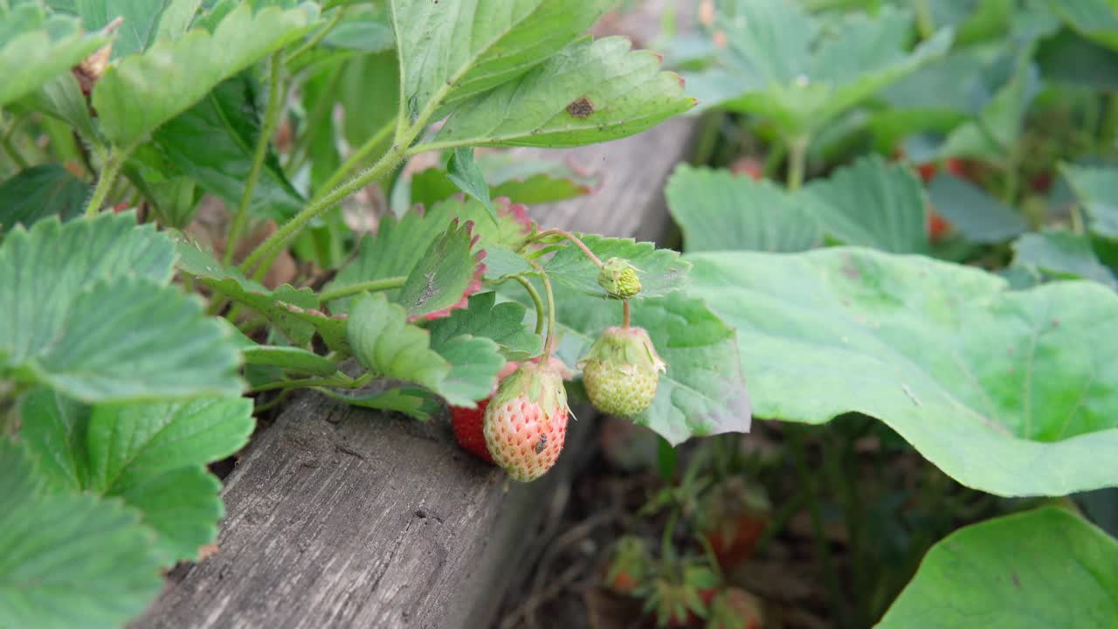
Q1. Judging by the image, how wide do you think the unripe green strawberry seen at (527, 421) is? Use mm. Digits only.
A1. 18

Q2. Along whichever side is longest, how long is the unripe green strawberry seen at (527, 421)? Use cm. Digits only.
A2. 2.6

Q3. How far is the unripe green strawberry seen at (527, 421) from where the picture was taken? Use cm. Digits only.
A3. 28.4

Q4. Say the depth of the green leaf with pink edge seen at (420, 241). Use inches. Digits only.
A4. 12.2

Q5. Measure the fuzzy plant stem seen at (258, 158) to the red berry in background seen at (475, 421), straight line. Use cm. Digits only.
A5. 8.5

